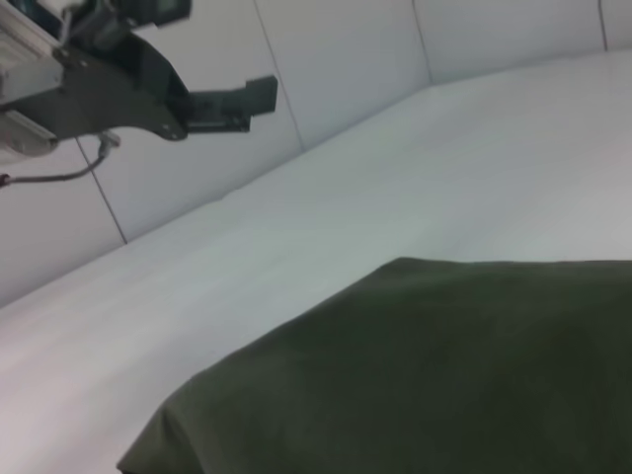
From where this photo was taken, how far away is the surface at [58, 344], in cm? 60.1 centimetres
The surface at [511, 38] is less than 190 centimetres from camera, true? Yes
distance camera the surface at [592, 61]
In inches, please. 38.5 inches
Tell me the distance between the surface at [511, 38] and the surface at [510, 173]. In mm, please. 609 millimetres
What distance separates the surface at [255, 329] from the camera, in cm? 47.5 centimetres
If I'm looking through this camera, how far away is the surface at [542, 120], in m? 0.764 metres
